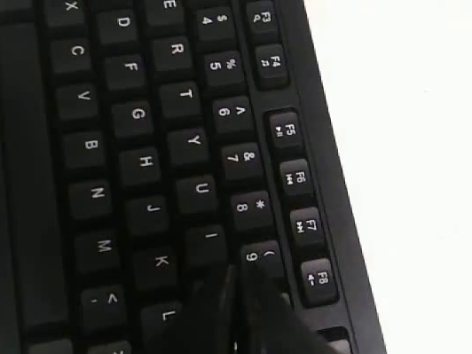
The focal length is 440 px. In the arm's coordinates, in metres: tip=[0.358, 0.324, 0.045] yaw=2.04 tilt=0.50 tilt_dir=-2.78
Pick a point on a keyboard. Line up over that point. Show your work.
Keyboard: pixel (145, 142)
Where the gripper would land: (228, 303)
Error right in the picture ≈ -0.032 m
Error up in the picture ≈ 0.059 m
Picture right, in the arm's axes = (cos(yaw), sin(yaw)) = (cos(2.04), sin(2.04)) = (-0.452, 0.892)
Picture up, in the arm's axes = (-sin(yaw), cos(yaw)) = (-0.892, -0.452)
Move = error right × picture right + error up × picture up = -0.032 × (-0.452, 0.892) + 0.059 × (-0.892, -0.452) = (-0.038, -0.055) m
Target = tip + move = (0.358, 0.324) + (-0.038, -0.055) = (0.320, 0.269) m
Length of the move = √((-0.038)² + (-0.055)²) = 0.067 m
Lined up to begin with (within 0.02 m)? 0.067 ≥ 0.02, so no
